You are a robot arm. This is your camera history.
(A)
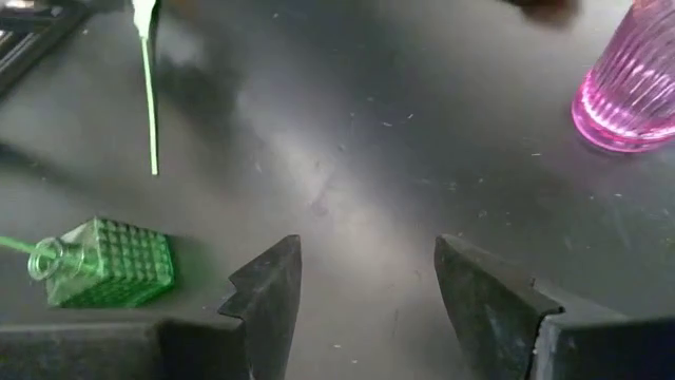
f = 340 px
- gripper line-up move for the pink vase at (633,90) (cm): right by 15.0 and up by 4.1
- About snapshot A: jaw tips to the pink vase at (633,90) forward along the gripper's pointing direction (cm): 9.9
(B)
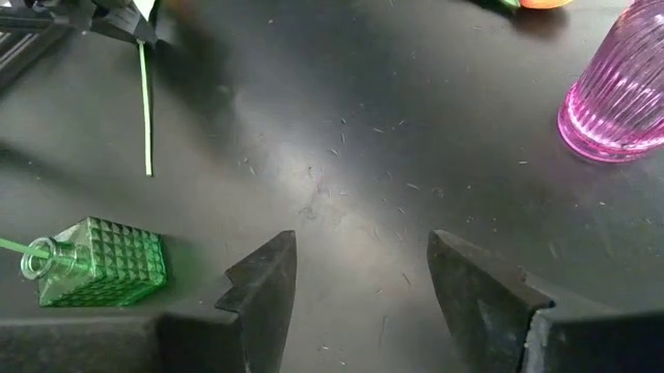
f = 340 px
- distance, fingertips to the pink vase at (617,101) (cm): 18.0
